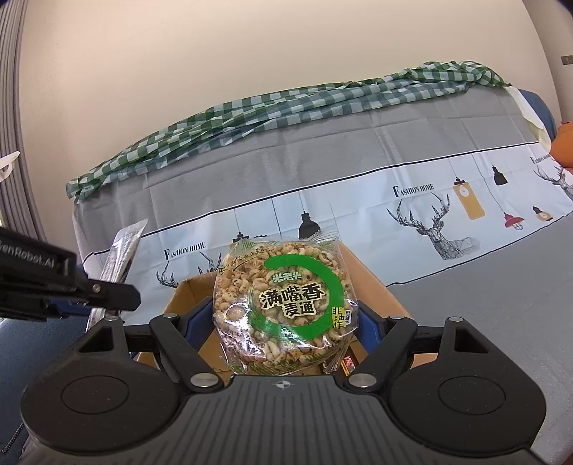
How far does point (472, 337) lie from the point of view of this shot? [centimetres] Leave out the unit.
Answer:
7.1
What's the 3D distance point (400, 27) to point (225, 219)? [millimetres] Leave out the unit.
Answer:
963
